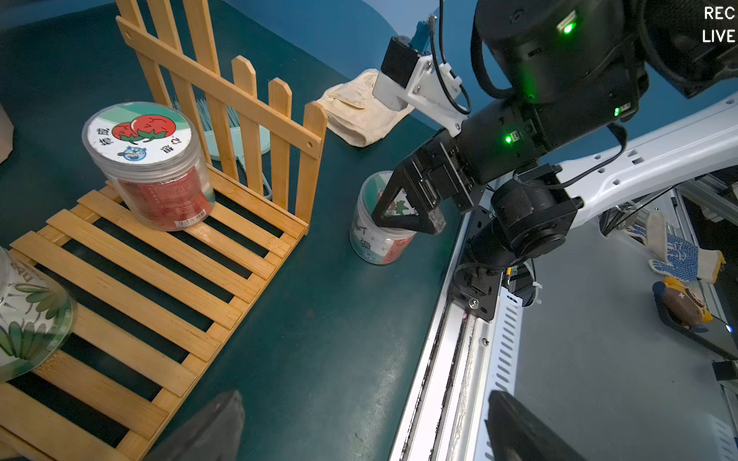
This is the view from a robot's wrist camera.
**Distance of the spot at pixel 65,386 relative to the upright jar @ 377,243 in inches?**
about 11.5 in

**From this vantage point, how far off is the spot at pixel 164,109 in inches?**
about 9.5 in

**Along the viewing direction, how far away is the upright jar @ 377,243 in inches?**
about 12.1 in

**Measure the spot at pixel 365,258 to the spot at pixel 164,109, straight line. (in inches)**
about 9.9 in

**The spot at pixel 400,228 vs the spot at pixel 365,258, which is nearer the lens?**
the spot at pixel 400,228

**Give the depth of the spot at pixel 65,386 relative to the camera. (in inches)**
about 8.0 in

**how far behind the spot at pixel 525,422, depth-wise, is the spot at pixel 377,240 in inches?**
about 9.1 in

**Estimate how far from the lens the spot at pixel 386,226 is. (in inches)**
about 11.5 in

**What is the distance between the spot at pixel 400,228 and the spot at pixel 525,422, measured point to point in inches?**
about 9.0 in

